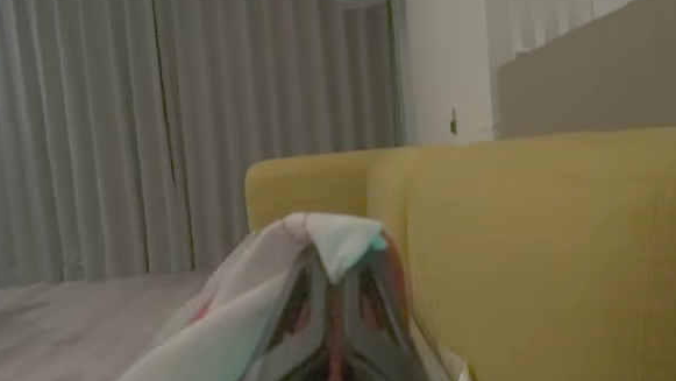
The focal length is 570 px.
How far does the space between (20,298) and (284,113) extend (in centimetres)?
194.0

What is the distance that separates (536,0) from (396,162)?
0.642m

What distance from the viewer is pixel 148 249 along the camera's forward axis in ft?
12.276

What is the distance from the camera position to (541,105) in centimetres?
140.6

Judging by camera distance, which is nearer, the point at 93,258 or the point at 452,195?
the point at 452,195

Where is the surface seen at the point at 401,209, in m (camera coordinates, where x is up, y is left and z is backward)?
(-0.053, -0.180, -1.620)

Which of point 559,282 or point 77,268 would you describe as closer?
point 559,282

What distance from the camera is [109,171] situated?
3.706 m

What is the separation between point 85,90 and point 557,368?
12.214 feet

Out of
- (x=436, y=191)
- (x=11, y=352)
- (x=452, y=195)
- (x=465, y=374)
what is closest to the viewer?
(x=465, y=374)

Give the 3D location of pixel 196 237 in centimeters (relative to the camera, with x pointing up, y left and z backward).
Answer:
(-30.8, 93.5, -375.5)

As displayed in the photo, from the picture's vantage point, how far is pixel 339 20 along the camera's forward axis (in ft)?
12.209

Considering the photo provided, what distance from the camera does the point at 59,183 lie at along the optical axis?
369.7cm

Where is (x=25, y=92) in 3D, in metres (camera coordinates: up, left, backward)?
(0.627, 2.009, -3.662)

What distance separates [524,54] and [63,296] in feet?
9.436

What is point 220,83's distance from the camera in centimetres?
370.4

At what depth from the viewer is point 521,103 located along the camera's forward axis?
1.539m

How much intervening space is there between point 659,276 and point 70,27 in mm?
3922

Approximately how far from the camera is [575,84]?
1.212m

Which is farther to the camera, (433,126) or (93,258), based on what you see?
(93,258)

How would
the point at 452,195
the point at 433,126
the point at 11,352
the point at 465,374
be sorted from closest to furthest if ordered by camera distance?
the point at 465,374 < the point at 452,195 < the point at 11,352 < the point at 433,126

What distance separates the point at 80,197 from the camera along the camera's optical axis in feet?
12.160

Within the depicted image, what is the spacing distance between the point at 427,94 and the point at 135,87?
1.951 meters
